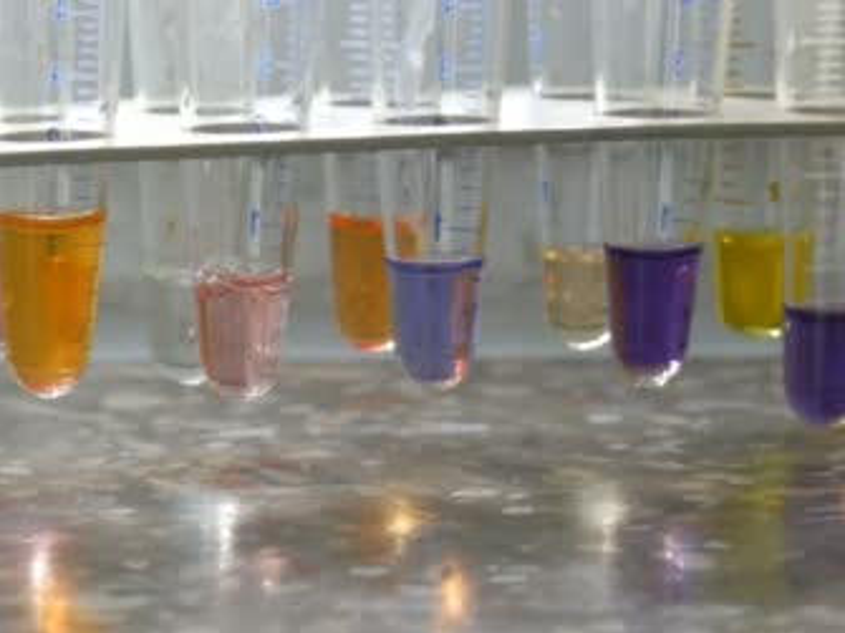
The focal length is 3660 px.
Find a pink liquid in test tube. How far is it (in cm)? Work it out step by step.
Position in the image: (243, 331)
Opposite edges: (240, 399), (243, 273)
Apparent span = √((243 - 240)² + (399 - 273)²) = 126 px
Real span ≈ 1.8 cm
Distance = focal length × real span / apparent span = 3660 × 1.8 / 126 = 52.3 cm
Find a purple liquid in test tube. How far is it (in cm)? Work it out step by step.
Position in the image: (652, 308)
Opposite edges: (649, 384), (654, 248)
Apparent span = √((654 - 649)² + (384 - 248)²) = 136 px
Real span ≈ 1.9 cm
Distance = focal length × real span / apparent span = 3660 × 1.9 / 136 = 51.1 cm
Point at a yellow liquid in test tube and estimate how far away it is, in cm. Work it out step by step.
Position in the image: (49, 296)
Opposite edges: (46, 397), (51, 218)
Apparent span = √((51 - 46)² + (397 - 218)²) = 179 px
Real span ≈ 2.5 cm
Distance = focal length × real span / apparent span = 3660 × 2.5 / 179 = 51.1 cm
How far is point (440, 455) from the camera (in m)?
0.54
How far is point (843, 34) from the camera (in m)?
0.51
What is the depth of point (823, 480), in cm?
52.7
